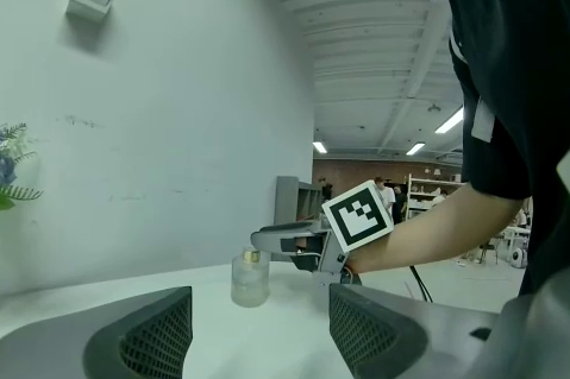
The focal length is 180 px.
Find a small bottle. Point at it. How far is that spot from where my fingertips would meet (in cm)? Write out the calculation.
Where the fingertips would meet: at (274, 282), depth ≈ 11.0 cm
Small bottle: at (249, 267), depth ≈ 29.4 cm
Ahead = object depth - fingertip depth = 29.4 - 11.0 = 18.4 cm
Right of the fingertips ≈ -2.9 cm
Down from the fingertips ≈ 6.3 cm
Straight-line distance = √(ahead² + right² + down²) = √(18.4² + (-2.9)² + 6.3²) = 19.7 cm
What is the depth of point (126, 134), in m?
0.358
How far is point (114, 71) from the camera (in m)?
0.296
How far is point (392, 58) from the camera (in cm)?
172.7
